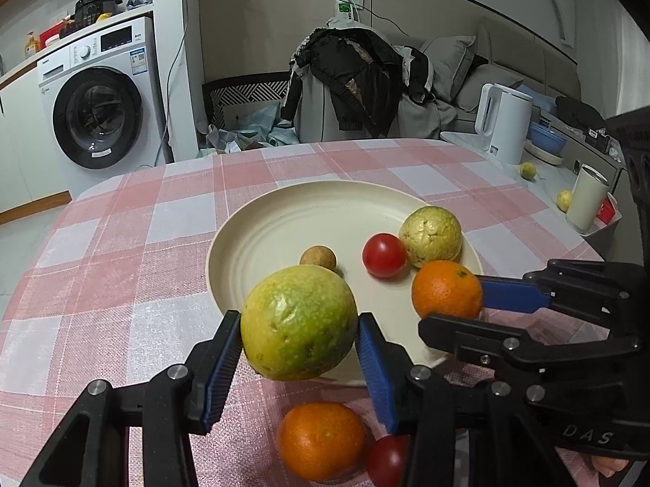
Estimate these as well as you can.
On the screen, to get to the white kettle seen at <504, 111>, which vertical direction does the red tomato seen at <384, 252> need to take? up
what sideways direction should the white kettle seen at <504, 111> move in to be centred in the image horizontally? left
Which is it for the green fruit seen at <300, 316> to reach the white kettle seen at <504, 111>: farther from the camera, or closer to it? farther
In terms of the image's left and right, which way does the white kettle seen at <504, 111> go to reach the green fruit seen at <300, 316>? left
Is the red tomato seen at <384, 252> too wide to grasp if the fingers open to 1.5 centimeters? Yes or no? yes
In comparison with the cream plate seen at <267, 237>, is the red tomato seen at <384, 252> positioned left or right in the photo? right
